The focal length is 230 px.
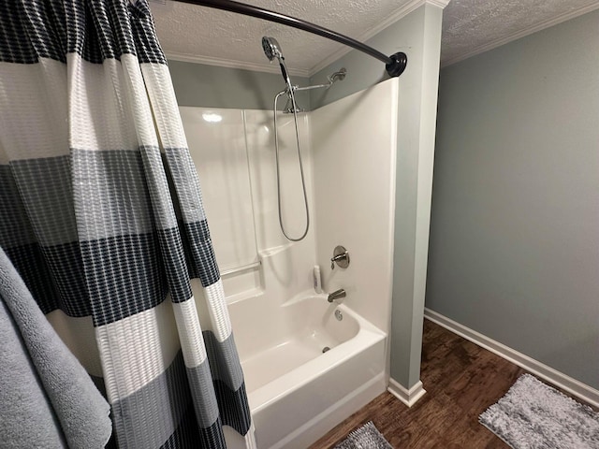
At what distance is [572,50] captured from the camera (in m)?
1.19

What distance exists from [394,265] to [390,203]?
0.37 m

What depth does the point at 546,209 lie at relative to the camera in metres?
1.38

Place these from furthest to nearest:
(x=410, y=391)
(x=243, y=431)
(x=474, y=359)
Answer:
1. (x=474, y=359)
2. (x=410, y=391)
3. (x=243, y=431)

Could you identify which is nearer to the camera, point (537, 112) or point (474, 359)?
point (537, 112)

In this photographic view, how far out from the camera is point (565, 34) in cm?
120

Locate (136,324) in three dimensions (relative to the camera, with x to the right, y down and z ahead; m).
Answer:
(-0.39, 0.24, 0.54)

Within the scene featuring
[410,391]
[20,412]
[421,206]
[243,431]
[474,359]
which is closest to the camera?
[20,412]

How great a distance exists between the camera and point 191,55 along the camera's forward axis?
4.45ft

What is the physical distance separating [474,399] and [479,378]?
207 mm

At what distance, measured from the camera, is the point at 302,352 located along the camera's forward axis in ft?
5.85

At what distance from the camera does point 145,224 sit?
561mm

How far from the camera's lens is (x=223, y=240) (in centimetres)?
163

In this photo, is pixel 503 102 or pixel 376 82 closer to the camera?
pixel 376 82

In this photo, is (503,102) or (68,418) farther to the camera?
(503,102)

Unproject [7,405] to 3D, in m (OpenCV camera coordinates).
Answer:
(-0.44, 0.27, 0.34)

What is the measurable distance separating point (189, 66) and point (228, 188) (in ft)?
2.48

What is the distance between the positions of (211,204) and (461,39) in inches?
74.0

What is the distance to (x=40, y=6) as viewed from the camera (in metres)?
0.45

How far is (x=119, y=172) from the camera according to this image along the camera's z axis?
0.53 metres

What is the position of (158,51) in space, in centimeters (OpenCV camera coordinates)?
(-33, -41, 54)

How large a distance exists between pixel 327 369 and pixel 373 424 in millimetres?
501

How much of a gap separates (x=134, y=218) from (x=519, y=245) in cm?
211
